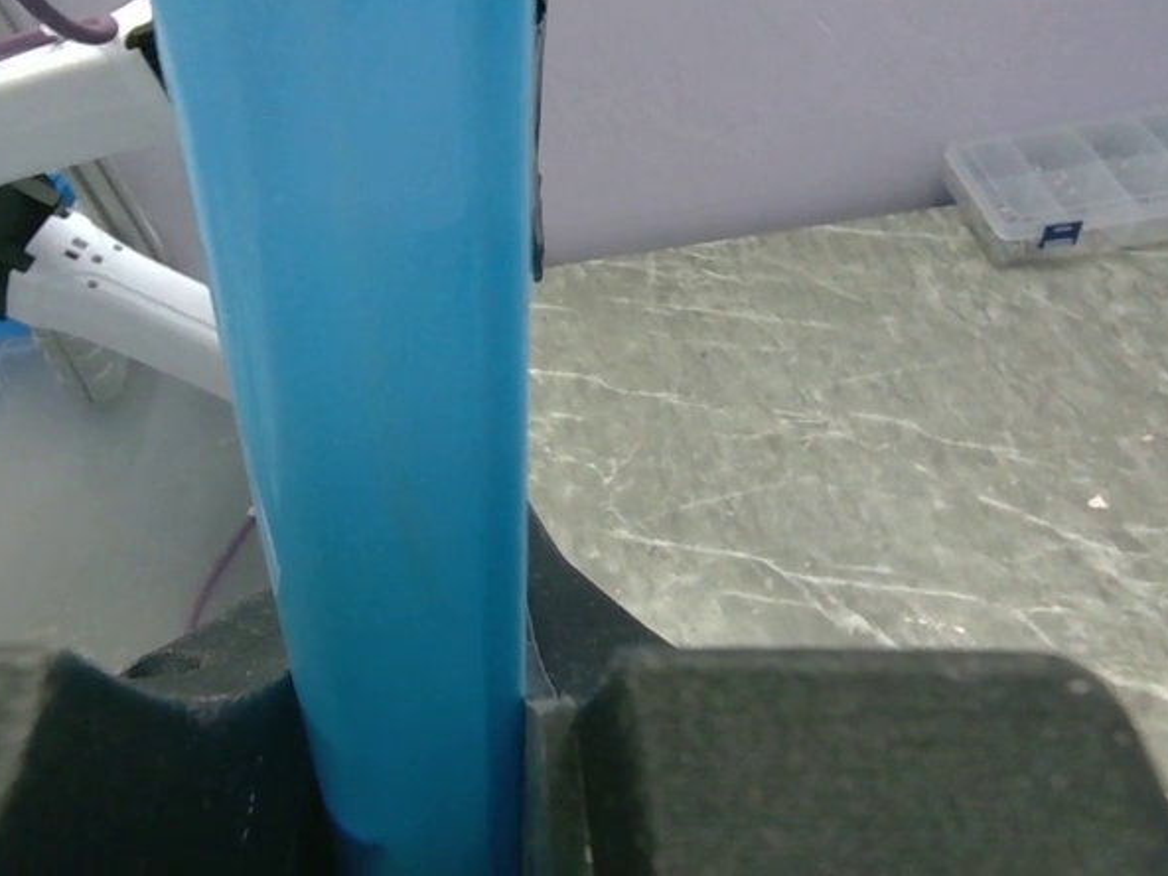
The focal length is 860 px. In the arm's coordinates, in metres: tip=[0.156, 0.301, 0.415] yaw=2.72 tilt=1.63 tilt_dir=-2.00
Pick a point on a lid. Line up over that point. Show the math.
Lid: at (362, 324)
Going straight down, the gripper lands: below the picture
Error right in the picture ≈ 0.015 m
Error up in the picture ≈ -0.047 m (measured in the arm's xy plane; from this camera angle, the point appears above the landing spot)
Picture right, in the arm's axes = (cos(yaw), sin(yaw)) = (cos(2.72), sin(2.72)) = (-0.912, 0.409)
Picture up, in the arm's axes = (-sin(yaw), cos(yaw)) = (-0.409, -0.912)
Move = error right · picture right + error up · picture up = 0.015 · (-0.912, 0.409) + (-0.047) · (-0.409, -0.912) = (0.006, 0.049) m
Target = tip + move = (0.156, 0.301) + (0.006, 0.049) = (0.162, 0.350) m
Length of the move = √(0.006² + 0.049²) = 0.049 m
Already lined up (within 0.02 m)? 0.049 ≥ 0.02, so no
